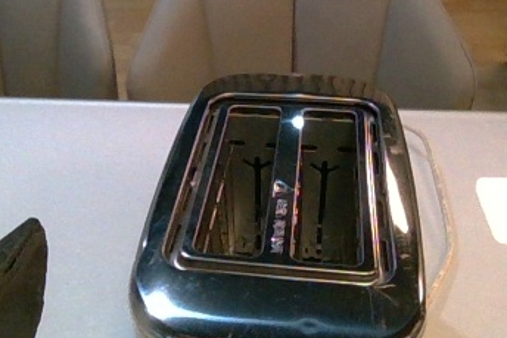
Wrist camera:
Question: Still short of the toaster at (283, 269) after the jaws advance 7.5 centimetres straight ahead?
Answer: Yes.

